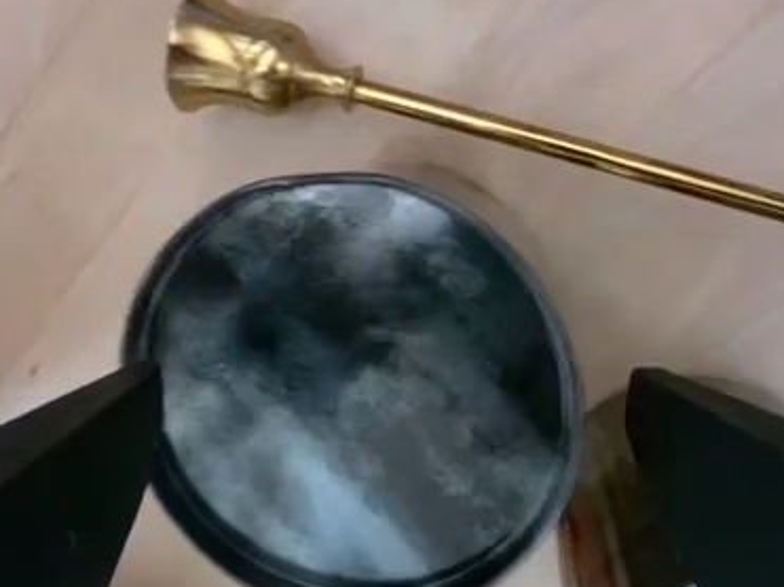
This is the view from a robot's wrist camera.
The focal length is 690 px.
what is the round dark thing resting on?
it's sitting on a pale, light wood-looking surface.
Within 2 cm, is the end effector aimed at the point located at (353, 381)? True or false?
true
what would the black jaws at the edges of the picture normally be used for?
they're used for gripping and picking things up.
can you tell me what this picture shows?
a close-up from above of a round, dark-rimmed object with a cloudy blue-grey face between two black gripper fingers, with a shiny gold rod with a bell-shaped end near it and part of another object at the lower right, all on a pale surface.
